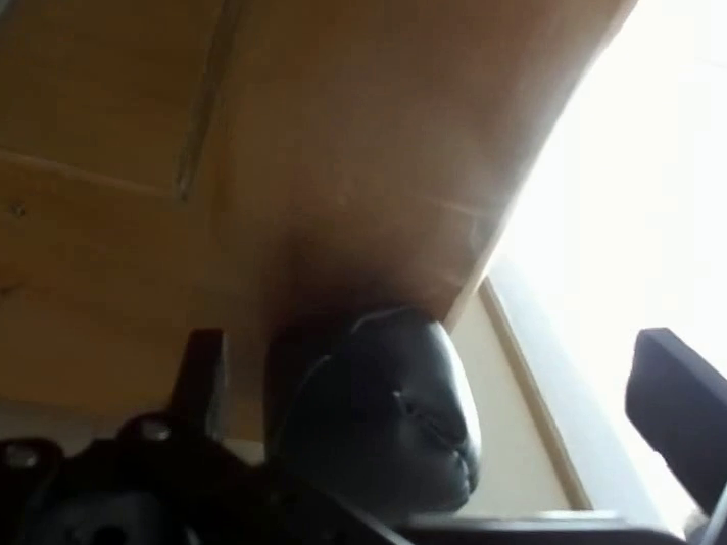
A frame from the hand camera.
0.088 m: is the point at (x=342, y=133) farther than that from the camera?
yep
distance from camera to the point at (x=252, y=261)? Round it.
approx. 0.19 m
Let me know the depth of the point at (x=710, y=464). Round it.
approx. 0.14 m
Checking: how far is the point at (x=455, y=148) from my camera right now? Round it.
approx. 0.18 m
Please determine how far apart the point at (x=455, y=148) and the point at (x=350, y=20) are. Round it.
approx. 0.04 m
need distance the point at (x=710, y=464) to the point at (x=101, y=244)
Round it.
approx. 0.14 m
